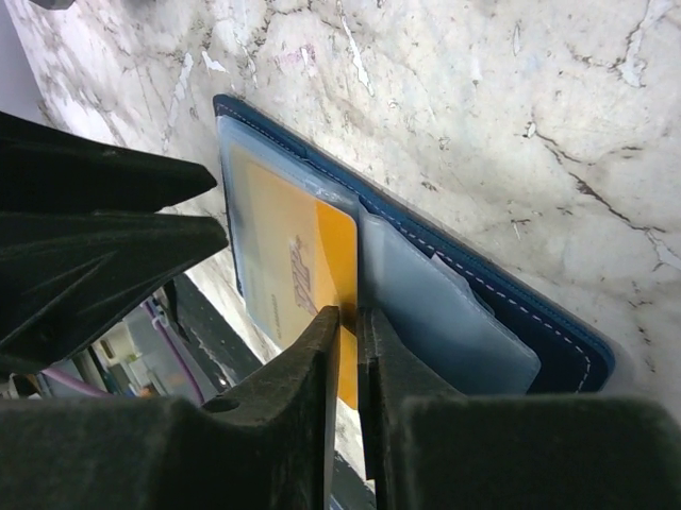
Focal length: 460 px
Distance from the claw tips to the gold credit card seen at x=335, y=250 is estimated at 22 mm.
